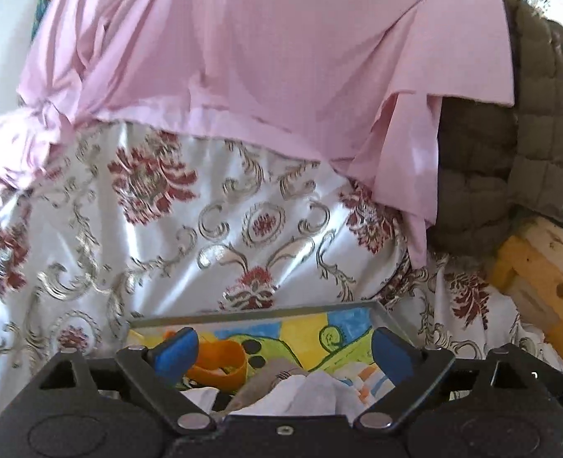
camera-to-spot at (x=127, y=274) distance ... 0.357 m
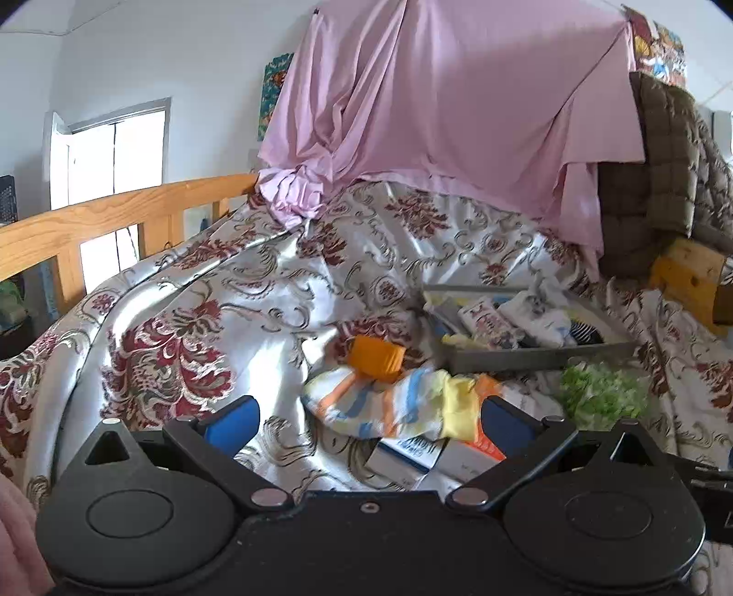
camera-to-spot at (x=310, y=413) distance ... 0.316 m
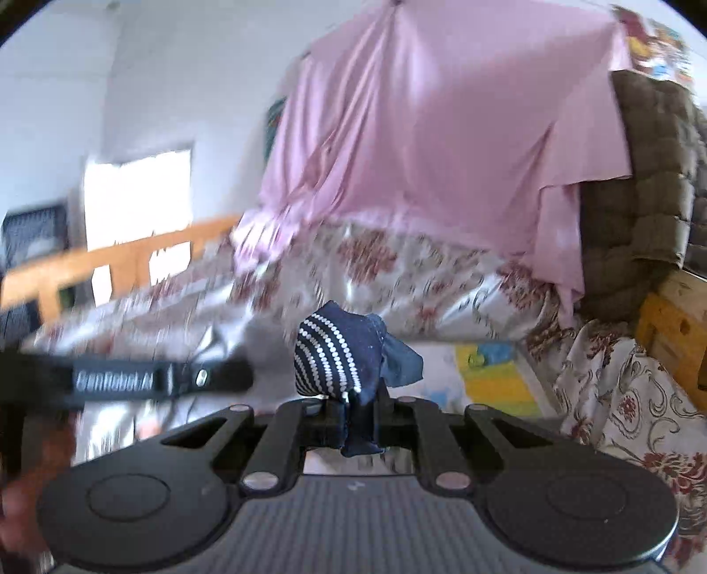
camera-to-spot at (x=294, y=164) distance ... 1.153 m
